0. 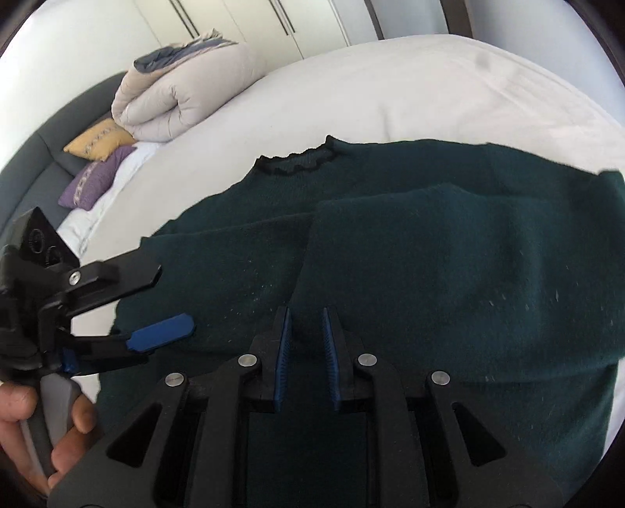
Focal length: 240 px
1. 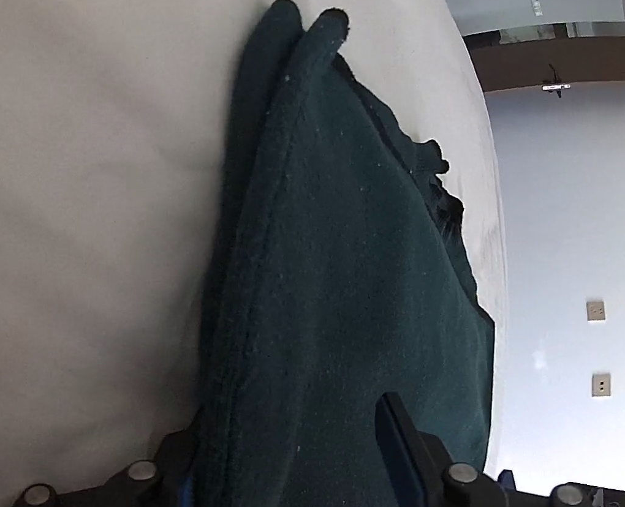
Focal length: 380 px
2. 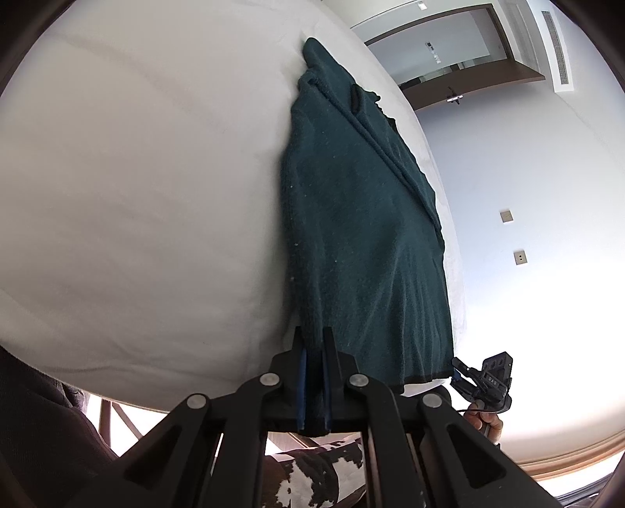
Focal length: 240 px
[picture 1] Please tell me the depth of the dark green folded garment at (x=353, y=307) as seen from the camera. Around 15.3cm.
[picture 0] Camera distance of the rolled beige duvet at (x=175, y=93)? Approximately 70.7cm.
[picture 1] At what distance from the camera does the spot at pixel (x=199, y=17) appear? The spot at pixel (x=199, y=17) sits about 11.3cm away.
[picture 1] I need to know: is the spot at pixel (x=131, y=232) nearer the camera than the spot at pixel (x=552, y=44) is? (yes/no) Yes.
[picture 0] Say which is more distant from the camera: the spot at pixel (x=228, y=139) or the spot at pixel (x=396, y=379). Looks like the spot at pixel (x=228, y=139).
